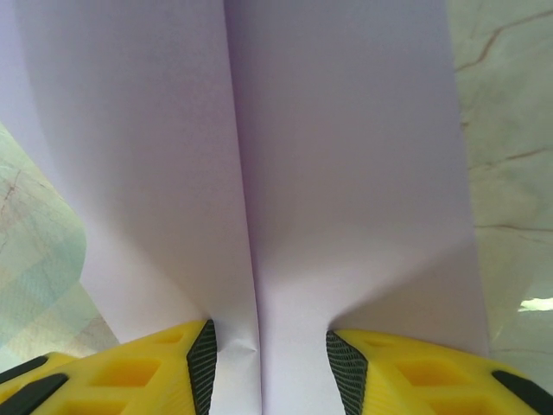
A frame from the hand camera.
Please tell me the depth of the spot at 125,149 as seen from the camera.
75 mm

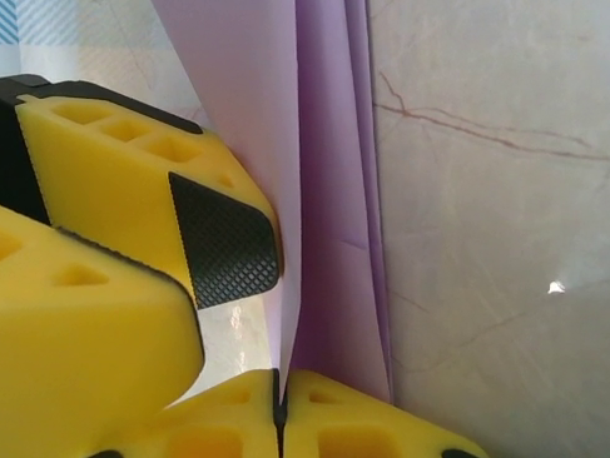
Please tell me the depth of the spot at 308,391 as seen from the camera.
82 mm

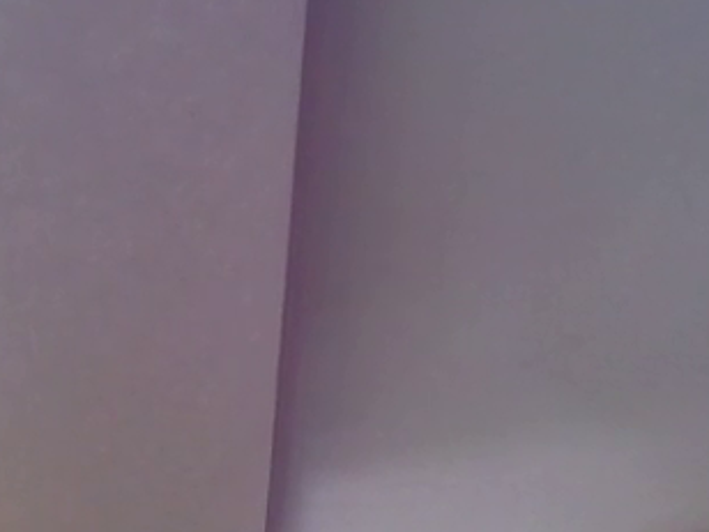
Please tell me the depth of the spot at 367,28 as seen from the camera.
71 mm

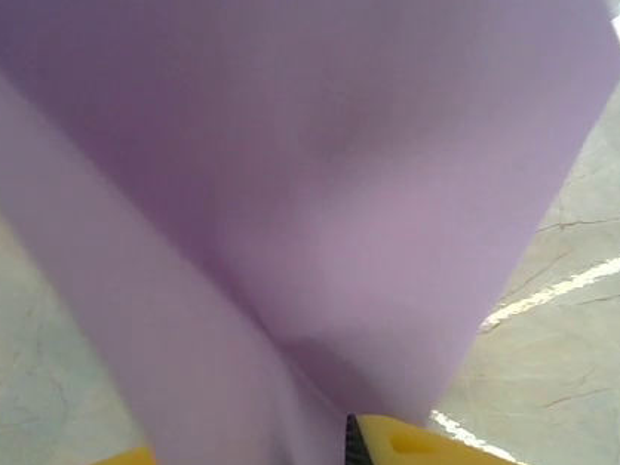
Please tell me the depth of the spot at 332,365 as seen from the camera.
157 mm

